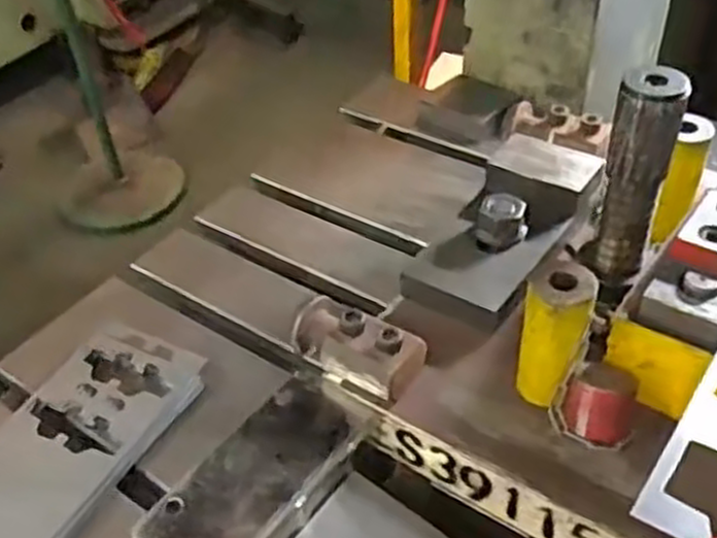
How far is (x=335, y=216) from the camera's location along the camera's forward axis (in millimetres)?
960

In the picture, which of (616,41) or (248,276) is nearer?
(248,276)

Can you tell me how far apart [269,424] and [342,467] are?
2.22 inches

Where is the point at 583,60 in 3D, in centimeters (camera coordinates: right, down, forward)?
(26.5, -24.6, 98.1)

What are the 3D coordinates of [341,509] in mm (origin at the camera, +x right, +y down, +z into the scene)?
(-11, 154, 513)

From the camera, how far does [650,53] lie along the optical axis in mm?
1194

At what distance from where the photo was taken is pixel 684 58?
6.140 ft

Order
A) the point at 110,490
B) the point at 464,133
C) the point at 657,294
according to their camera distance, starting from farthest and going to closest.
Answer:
the point at 464,133
the point at 110,490
the point at 657,294

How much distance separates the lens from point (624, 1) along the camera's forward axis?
1021 millimetres

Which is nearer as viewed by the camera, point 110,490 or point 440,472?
point 440,472

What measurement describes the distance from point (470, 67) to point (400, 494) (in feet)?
2.013

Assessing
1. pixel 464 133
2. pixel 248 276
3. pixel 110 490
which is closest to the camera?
pixel 110 490

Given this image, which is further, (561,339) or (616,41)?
(616,41)

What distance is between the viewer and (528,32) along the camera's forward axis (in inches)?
39.86

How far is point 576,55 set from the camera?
98.7 centimetres

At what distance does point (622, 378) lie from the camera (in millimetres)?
502

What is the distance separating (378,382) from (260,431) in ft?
0.278

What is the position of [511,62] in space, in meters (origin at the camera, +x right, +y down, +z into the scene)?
(0.192, -0.260, 1.045)

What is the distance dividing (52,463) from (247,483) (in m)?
0.244

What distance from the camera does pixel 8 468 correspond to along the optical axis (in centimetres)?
66.3

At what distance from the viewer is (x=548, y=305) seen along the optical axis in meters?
0.490

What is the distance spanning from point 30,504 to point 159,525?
0.674 ft

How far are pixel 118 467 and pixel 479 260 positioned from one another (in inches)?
13.37
